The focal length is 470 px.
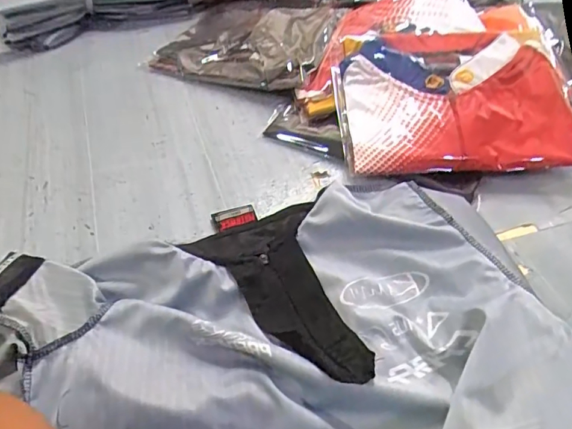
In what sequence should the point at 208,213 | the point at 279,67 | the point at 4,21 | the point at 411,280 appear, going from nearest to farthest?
1. the point at 411,280
2. the point at 208,213
3. the point at 279,67
4. the point at 4,21

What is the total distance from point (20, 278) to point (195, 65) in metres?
0.405

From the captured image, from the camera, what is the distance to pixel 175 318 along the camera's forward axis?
34.3cm

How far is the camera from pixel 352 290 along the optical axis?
385 mm

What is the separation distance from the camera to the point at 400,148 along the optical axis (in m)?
0.516

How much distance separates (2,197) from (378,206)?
38.3cm

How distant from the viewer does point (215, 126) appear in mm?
590

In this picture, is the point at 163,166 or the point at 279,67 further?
the point at 279,67

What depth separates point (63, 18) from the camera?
0.790 metres

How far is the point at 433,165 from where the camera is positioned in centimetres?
51.2

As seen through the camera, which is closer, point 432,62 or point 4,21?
point 432,62

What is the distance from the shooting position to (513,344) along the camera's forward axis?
1.073 feet

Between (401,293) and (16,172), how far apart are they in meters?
0.418

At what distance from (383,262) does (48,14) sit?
727 millimetres

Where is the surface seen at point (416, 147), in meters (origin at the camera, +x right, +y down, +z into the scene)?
(0.140, -0.071, 0.515)

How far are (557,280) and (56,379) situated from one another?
427 mm

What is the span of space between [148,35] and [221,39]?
15.3 centimetres

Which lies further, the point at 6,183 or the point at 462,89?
the point at 462,89

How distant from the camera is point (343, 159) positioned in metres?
0.518

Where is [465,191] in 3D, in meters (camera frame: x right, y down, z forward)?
(0.191, -0.024, 0.510)

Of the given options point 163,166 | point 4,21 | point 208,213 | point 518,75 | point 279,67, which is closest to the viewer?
point 208,213

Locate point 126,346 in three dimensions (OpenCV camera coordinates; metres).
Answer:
(-0.115, 0.095, 0.331)

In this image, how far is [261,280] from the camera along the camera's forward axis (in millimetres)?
392
